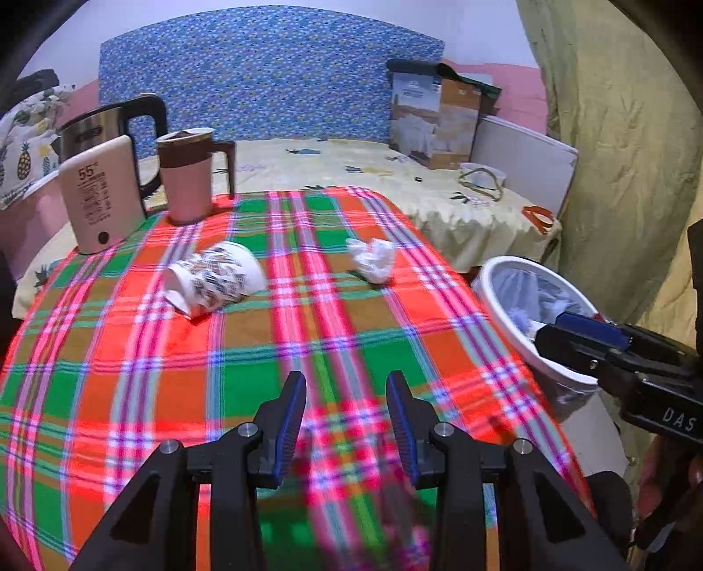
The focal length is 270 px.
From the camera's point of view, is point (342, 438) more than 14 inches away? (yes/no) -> No
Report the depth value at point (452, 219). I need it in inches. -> 27
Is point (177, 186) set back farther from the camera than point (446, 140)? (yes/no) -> No
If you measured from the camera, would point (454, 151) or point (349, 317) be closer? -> point (349, 317)
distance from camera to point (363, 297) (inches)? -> 10
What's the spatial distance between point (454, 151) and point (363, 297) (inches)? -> 51
